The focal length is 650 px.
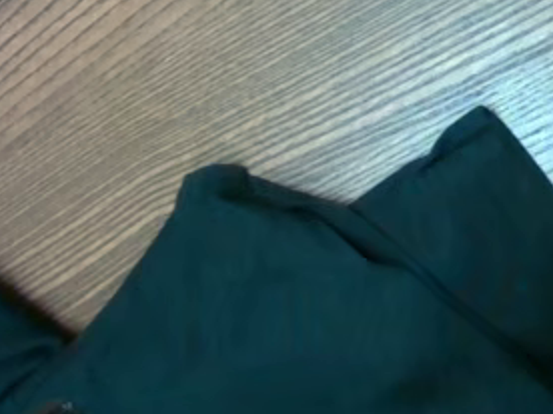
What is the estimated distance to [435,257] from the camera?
282mm

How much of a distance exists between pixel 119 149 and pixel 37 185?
0.056 m

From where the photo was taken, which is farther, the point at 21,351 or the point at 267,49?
the point at 21,351

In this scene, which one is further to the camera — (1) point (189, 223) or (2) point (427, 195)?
(1) point (189, 223)

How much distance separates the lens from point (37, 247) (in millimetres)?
381

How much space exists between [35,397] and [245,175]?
152 mm

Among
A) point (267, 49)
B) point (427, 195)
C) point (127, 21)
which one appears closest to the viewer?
point (427, 195)

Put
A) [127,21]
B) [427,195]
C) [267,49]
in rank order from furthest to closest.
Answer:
1. [127,21]
2. [267,49]
3. [427,195]

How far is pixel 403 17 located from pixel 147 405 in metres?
0.228

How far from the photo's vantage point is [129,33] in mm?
355

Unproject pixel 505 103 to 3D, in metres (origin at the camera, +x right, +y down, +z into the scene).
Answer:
(0.100, -0.046, 0.271)

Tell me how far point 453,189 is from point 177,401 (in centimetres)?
17.4

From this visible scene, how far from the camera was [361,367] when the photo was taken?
0.297m

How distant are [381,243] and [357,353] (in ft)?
0.171

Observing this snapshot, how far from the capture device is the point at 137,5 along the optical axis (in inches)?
13.89

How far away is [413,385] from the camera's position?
28.6cm

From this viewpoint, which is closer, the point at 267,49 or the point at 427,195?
the point at 427,195

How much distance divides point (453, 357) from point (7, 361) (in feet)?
0.748

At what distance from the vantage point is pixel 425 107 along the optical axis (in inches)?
11.28

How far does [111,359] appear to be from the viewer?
33.7 centimetres

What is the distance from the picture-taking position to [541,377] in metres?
0.261

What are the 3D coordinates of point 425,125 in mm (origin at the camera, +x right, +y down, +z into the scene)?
(68, -37, 287)

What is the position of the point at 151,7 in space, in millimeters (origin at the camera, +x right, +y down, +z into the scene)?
(-62, -103, 349)
